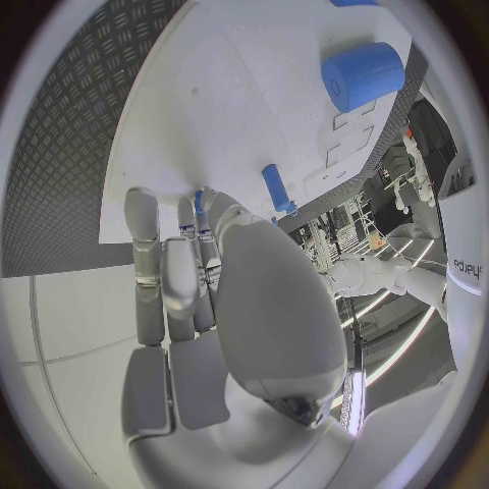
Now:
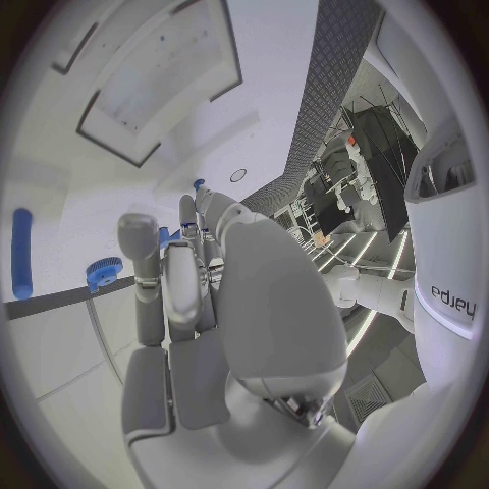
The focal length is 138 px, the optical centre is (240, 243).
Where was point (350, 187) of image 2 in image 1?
[409, 185]
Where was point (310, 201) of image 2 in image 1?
[367, 197]
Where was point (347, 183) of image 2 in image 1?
[406, 181]
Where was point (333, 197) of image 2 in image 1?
[391, 194]
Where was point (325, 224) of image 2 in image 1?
[382, 224]
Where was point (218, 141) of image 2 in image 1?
[347, 140]
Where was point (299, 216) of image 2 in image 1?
[354, 213]
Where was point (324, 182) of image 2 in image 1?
[382, 177]
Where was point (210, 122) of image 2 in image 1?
[349, 129]
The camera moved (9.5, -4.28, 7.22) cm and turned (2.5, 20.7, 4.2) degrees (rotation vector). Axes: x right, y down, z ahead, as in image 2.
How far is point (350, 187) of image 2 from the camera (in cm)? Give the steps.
In image 1: (409, 185)
Lens distortion: too large to triangulate
Depth ≈ 154.1 cm
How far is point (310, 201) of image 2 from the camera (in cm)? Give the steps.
In image 1: (367, 197)
Lens distortion: too large to triangulate
Depth ≈ 166.6 cm
